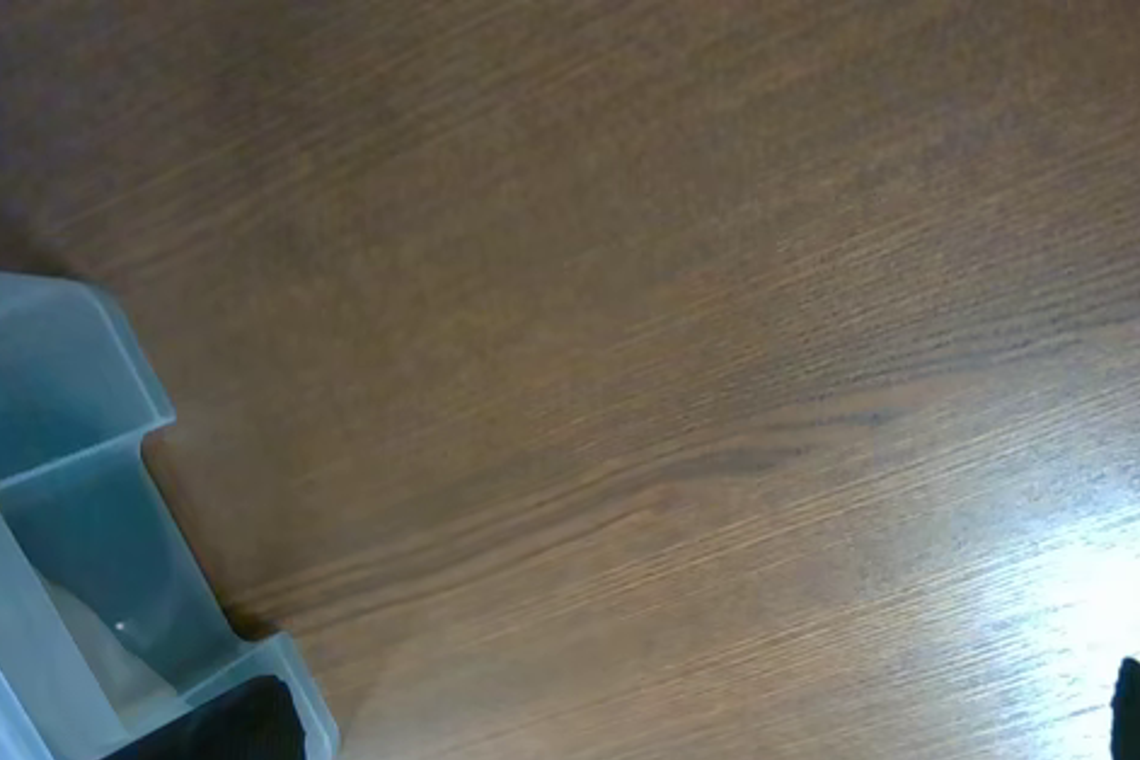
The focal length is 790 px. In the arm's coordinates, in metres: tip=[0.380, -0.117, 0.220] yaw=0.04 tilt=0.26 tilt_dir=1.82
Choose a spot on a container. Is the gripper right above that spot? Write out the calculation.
Container: pixel (6, 601)
Where the gripper would land: (707, 421)
Gap right in the picture ≈ -0.199 m
Gap up in the picture ≈ -0.036 m
Picture right, in the arm's axes = (cos(yaw), sin(yaw)) = (cos(0.04), sin(0.04)) = (0.999, 0.040)
Picture up, in the arm's axes = (-sin(yaw), cos(yaw)) = (-0.040, 0.999)
Move = gap right * picture right + gap up * picture up = -0.199 * (0.999, 0.040) + (-0.036) * (-0.040, 0.999) = (-0.197, -0.044) m
New position = tip + move = (0.380, -0.117) + (-0.197, -0.044) = (0.183, -0.161) m
Length of the move = sqrt((-0.197)^2 + (-0.044)^2) = 0.202 m
Lined up (within 0.02 m)? 0.202 >= 0.02, so no
